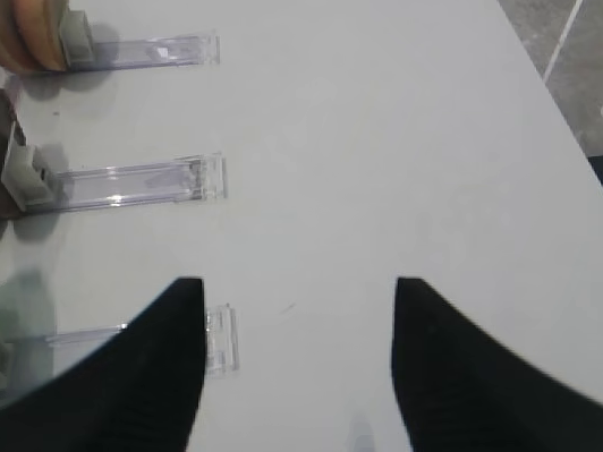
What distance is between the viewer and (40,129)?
43.5cm

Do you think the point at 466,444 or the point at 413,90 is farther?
the point at 413,90

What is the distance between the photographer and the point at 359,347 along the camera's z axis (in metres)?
0.341

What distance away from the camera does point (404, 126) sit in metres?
0.441

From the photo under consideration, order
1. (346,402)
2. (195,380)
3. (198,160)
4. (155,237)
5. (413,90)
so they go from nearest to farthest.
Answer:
(195,380) < (346,402) < (155,237) < (198,160) < (413,90)

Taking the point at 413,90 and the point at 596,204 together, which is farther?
the point at 413,90

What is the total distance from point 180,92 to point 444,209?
236 millimetres

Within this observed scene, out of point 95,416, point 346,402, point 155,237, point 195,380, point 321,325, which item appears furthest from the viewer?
point 155,237

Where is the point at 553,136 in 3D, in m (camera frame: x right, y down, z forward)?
(0.199, -0.071, 0.437)

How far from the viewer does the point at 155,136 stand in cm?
43.2

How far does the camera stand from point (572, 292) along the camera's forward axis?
0.361m

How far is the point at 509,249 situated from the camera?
379mm

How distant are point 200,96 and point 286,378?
24.7 cm

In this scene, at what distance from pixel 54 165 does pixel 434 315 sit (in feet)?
1.256

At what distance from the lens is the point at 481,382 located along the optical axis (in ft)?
0.257

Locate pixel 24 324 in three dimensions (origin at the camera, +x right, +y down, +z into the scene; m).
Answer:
(-0.171, 0.060, 0.346)

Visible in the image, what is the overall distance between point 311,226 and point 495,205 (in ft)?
0.440

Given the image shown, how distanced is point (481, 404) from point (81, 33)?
458mm

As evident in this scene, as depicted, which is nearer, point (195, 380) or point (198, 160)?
point (195, 380)

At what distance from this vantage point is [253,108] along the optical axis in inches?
17.75

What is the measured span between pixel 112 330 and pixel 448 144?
0.278m

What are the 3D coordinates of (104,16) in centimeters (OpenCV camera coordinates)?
(-18.5, -19.7, 51.4)

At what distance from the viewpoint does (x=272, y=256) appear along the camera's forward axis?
0.375 meters
